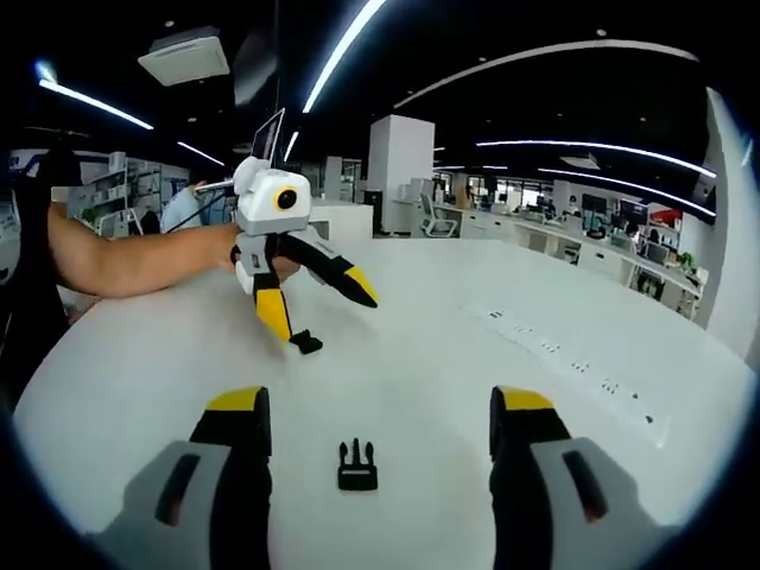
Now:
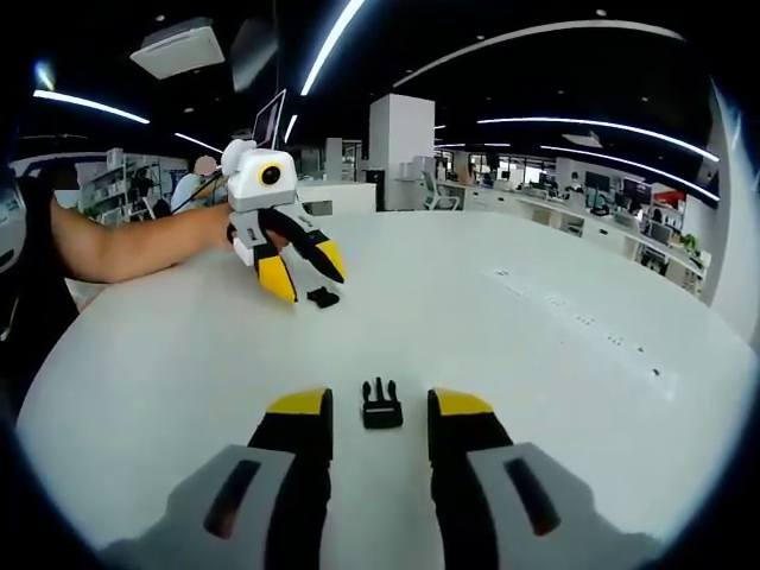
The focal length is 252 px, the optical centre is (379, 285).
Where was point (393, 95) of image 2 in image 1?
[394, 116]
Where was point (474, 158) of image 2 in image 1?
[472, 181]
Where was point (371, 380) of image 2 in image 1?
[348, 441]
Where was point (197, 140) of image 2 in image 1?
[199, 151]
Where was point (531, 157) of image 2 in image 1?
[528, 180]
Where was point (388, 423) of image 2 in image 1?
[364, 486]
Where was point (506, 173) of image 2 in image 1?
[503, 196]
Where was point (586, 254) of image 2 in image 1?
[582, 285]
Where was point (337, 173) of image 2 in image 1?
[336, 193]
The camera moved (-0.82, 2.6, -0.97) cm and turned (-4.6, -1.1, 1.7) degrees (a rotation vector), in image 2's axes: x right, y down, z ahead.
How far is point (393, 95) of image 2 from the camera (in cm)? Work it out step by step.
Match in image 1: (394, 116)
Lens distortion: too large to triangulate
Depth by eye ≈ 362.4 cm
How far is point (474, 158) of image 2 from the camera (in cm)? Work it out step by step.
Match in image 1: (472, 181)
Lens distortion: too large to triangulate
Depth by eye ≈ 488.5 cm
